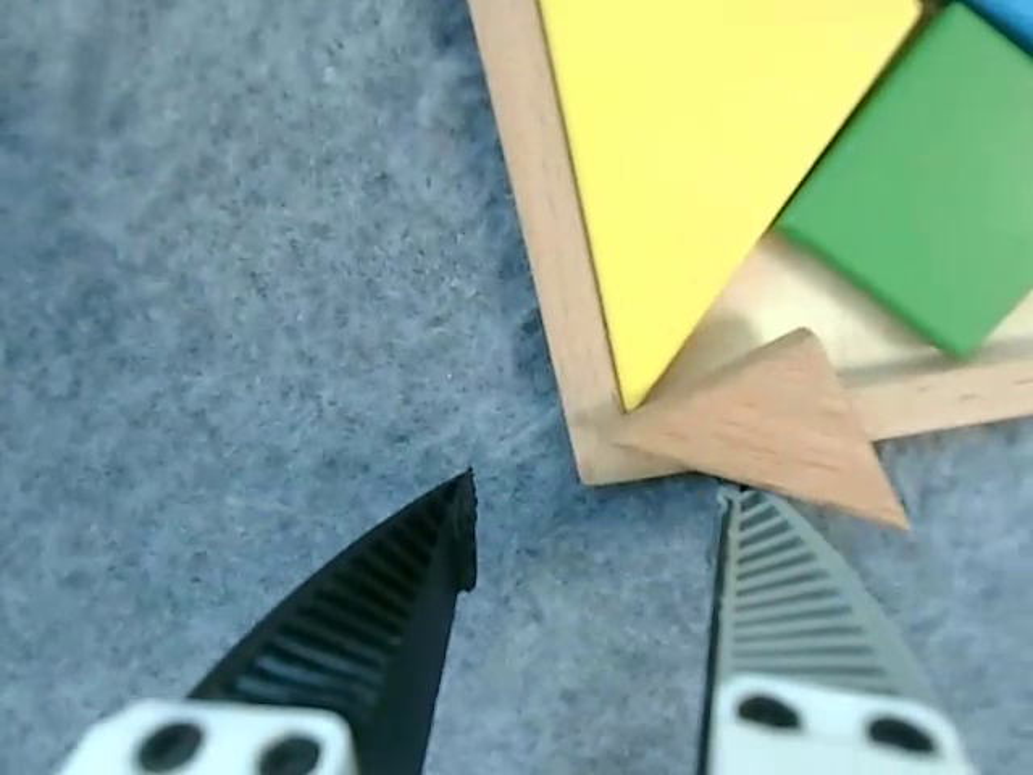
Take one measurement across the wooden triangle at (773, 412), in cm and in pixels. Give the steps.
Real span ≈ 2.3 cm
Edges: (753, 486), (797, 329)
Apparent span = √((797 - 753)² + (486 - 329)²) = 163 px
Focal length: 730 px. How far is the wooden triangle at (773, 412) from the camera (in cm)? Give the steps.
Depth = focal length × real span / apparent span = 730 × 2.3 / 163 = 10.3 cm
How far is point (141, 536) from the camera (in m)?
0.142
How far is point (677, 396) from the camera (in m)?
0.110
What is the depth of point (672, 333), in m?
0.110
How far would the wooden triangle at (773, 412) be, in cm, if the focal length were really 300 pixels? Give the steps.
Depth = focal length × real span / apparent span = 300 × 2.3 / 163 = 4.2 cm
